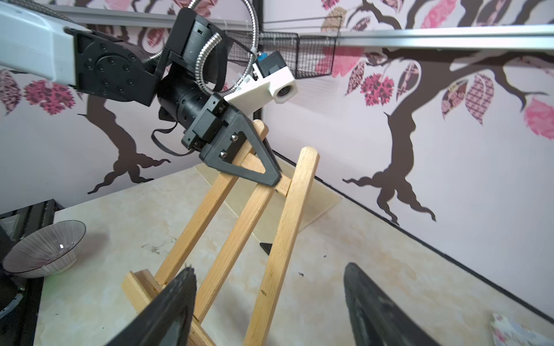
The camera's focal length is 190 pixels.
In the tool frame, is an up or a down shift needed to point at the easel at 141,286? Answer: Go down.
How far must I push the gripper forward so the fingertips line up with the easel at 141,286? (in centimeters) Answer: Roughly 7.9 cm.
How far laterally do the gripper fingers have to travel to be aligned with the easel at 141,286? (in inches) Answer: About 5.9 in to the left, I think.
